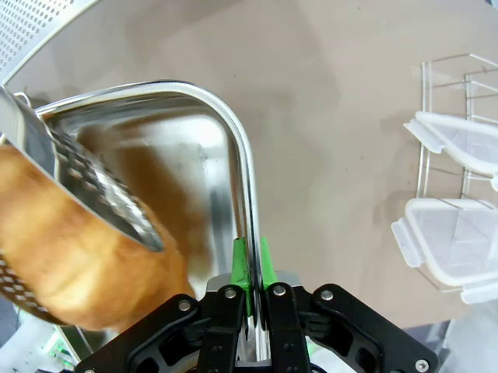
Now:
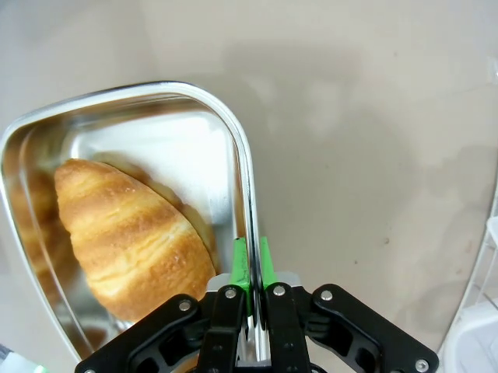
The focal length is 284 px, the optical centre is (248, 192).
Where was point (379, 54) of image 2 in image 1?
[353, 65]
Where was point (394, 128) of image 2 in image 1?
[361, 99]
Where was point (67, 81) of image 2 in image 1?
[191, 62]
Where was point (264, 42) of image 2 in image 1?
[303, 57]
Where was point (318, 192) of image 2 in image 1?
[326, 128]
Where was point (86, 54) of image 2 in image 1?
[207, 50]
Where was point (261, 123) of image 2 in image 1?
[300, 94]
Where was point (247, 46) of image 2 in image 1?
[295, 58]
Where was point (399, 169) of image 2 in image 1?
[365, 118]
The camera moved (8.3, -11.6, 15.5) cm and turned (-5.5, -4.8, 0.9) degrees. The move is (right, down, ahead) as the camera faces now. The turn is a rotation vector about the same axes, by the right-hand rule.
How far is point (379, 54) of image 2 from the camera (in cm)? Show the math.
In image 1: (353, 65)
Lens distortion: too large to triangulate
Estimated depth ~ 14.1 cm
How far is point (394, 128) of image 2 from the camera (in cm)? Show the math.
In image 1: (361, 99)
Lens distortion: too large to triangulate
Estimated depth ~ 15.4 cm
